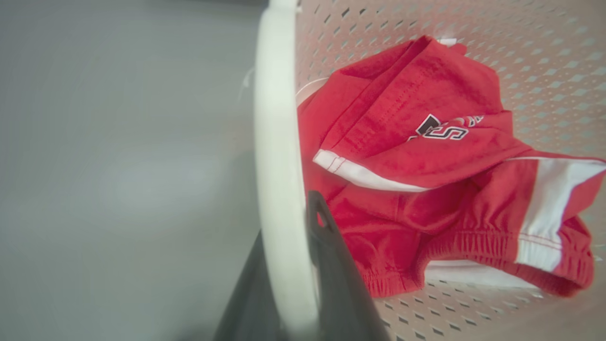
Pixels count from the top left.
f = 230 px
Operator: Guess how far the surface at (159, 311) is from the lens. Use centimeters. Leave out the unit.
Robot: 20.0
Operator: What's the camera's distance to the surface at (388, 286)? Use centimeters. Leave out the unit.
Robot: 18.8
Operator: Compute the depth of the surface at (452, 112) in camera coordinates. Use centimeters. Leave out the unit.
Robot: 18.4
Operator: Which one is closer to the lens, the surface at (501, 175) or the surface at (545, 251), in this image?
Robot: surface at (545, 251)
Operator: Now find how far the surface at (501, 175) is from the surface at (545, 251). Use centimeters. Leave out the unit.
Robot: 5.2
Operator: what is distance of the surface at (381, 127) to the camera
Use centimeters. Leave out the unit.
Robot: 18.9
Operator: Give me the depth of the surface at (417, 177). Use centimeters. Leave out the unit.
Robot: 17.2
